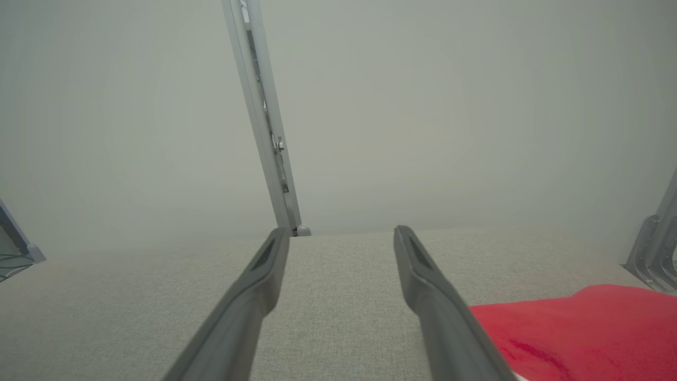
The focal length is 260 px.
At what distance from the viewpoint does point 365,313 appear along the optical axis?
11.12 inches

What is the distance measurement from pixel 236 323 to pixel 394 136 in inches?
24.60

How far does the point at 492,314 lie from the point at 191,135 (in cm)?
74.4

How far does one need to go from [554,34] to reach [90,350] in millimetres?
903

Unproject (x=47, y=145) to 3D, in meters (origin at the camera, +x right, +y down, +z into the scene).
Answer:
(-0.850, -0.192, 0.729)

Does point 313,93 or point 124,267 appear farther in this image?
point 313,93

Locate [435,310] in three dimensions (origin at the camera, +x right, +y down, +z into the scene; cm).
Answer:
(2.6, 2.7, 7.0)

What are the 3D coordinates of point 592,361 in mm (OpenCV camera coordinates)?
(157, 92, 151)

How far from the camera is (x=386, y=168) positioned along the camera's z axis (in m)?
0.668

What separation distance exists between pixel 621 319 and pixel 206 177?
811mm

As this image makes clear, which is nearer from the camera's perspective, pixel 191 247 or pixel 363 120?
pixel 191 247

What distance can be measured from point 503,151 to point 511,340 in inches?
21.91

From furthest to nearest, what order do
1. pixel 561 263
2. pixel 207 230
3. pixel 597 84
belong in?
pixel 207 230 > pixel 597 84 > pixel 561 263

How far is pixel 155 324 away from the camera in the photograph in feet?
0.971

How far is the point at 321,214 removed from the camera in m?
0.750

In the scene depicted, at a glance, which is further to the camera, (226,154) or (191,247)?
(226,154)

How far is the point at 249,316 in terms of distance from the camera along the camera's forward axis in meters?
0.071

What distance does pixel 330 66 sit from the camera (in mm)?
584

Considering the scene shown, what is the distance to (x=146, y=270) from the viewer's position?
41.2cm

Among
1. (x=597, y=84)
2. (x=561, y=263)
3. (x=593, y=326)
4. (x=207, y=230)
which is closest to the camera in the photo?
(x=593, y=326)

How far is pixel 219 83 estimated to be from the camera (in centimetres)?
61.7

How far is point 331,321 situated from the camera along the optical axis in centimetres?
27.4

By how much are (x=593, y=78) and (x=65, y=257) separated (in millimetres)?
1165
